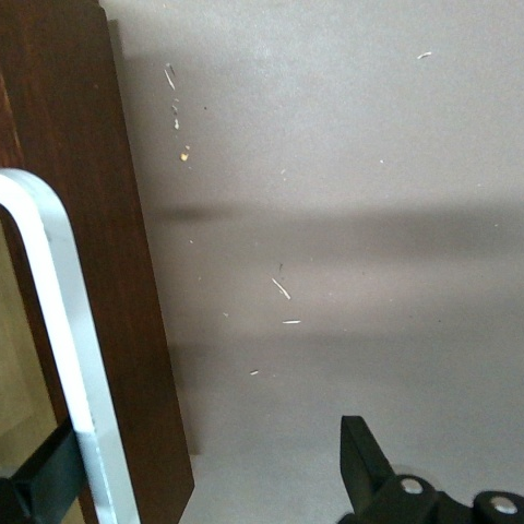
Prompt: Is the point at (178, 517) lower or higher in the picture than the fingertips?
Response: lower

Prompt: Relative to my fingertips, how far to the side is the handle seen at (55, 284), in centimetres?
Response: left: 4.6 centimetres

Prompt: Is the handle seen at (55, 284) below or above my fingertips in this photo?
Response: above

